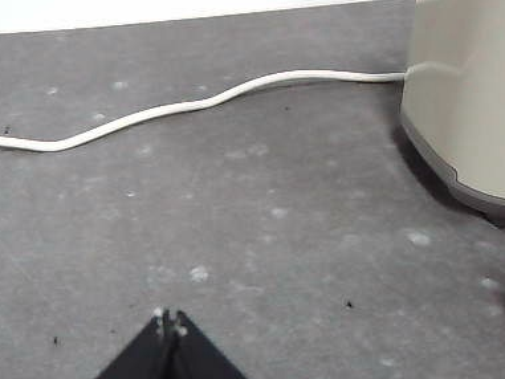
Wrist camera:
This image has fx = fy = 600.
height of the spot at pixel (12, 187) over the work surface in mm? 0 mm
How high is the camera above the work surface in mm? 209 mm
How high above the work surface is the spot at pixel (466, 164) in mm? 37 mm
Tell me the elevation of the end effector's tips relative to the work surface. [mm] 114 mm
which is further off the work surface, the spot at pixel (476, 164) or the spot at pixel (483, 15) the spot at pixel (483, 15)
